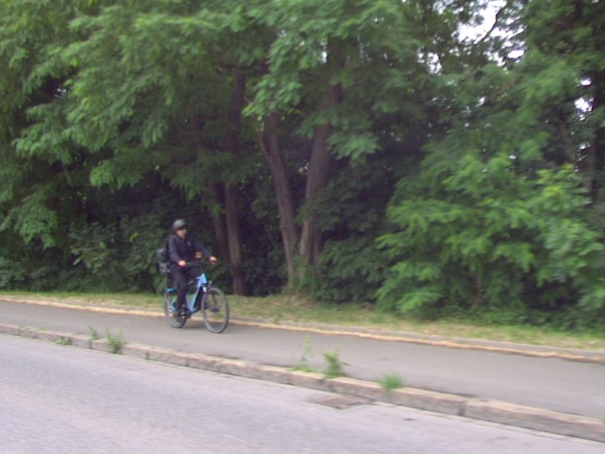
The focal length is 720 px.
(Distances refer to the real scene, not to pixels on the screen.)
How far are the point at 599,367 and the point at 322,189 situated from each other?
295 inches

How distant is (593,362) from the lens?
25.7 ft

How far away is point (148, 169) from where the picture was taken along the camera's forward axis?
16.2m

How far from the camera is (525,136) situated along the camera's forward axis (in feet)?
36.0

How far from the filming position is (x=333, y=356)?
934cm

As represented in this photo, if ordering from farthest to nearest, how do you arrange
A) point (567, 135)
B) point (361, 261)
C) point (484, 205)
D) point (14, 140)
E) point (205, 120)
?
1. point (14, 140)
2. point (205, 120)
3. point (361, 261)
4. point (567, 135)
5. point (484, 205)

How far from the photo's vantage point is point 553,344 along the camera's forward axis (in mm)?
8684

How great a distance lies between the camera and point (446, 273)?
11.3m

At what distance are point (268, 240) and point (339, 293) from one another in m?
5.59

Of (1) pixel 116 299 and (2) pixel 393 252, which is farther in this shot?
(1) pixel 116 299

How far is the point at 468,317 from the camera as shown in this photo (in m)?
11.2

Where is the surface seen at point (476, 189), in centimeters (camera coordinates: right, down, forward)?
(247, -50, 1006)

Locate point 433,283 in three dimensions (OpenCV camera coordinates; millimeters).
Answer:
(2008, 838, 10882)

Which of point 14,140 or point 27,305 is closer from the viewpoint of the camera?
point 27,305

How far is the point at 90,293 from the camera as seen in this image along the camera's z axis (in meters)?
22.0

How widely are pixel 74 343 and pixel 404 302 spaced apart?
5464 millimetres

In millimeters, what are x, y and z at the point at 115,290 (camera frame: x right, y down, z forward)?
(-5264, 1760, 21091)

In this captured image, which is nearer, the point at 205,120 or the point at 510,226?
the point at 510,226

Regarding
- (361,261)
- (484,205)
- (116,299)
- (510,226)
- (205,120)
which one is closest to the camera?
(510,226)

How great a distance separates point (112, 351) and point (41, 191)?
39.3 feet

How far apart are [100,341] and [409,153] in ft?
22.8

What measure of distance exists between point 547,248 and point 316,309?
4.94m

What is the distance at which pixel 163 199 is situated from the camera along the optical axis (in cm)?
2282
